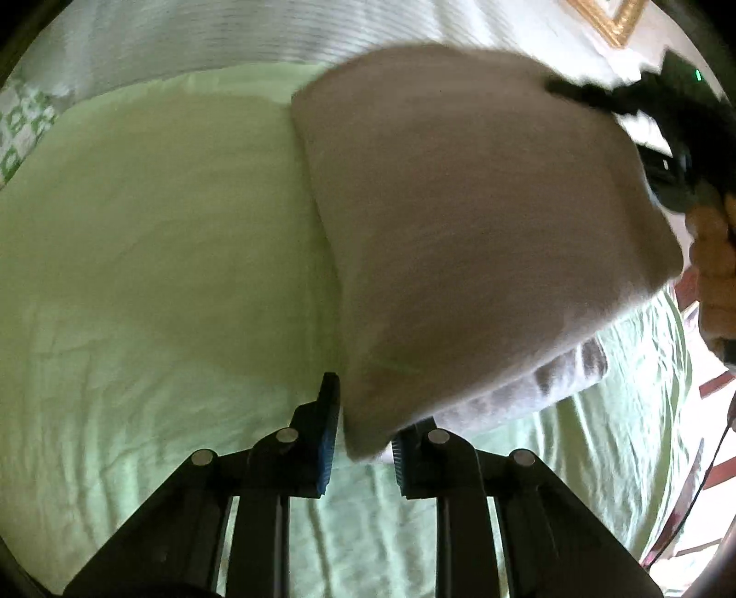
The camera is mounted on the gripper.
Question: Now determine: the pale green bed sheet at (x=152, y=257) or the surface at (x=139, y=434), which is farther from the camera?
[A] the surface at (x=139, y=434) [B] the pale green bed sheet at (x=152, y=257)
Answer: B

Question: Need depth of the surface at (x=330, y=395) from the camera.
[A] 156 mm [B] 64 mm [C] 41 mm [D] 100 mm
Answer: D

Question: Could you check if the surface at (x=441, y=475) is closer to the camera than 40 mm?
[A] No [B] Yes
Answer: A

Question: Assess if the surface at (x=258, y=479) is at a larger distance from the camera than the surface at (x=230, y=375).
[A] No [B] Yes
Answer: A

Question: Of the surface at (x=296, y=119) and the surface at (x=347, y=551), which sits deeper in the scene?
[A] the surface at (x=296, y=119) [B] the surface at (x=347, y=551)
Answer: A

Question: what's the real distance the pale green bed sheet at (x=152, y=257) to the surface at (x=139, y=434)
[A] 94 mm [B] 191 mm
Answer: A

